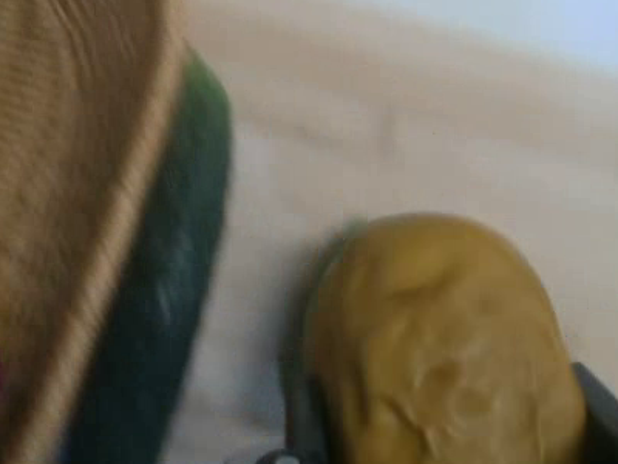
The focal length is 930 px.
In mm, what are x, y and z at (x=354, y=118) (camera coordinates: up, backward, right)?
(48, -395, 19)

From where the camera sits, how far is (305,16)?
0.403 meters

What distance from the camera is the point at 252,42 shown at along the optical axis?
396mm

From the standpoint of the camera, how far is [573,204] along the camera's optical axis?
0.398 meters

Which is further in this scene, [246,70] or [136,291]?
[246,70]

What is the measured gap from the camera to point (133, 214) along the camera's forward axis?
1.009ft

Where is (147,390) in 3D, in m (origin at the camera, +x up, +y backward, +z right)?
(-0.058, -0.339, -0.059)

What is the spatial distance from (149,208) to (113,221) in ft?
0.118

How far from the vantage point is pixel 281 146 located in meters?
0.387

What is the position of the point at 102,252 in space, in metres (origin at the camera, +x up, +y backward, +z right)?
(-0.007, -0.300, -0.067)

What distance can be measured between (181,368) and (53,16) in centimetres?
15.2

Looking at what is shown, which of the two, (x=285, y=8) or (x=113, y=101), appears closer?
(x=113, y=101)

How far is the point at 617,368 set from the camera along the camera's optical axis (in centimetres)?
38.4

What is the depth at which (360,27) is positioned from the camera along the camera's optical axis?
405mm

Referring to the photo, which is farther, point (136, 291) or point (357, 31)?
point (357, 31)

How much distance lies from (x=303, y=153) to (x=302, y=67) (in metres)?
0.038

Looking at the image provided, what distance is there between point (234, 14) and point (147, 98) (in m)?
0.096

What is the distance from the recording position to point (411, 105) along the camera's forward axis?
399 millimetres

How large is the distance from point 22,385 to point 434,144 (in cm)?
19.2

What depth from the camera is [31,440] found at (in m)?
0.283
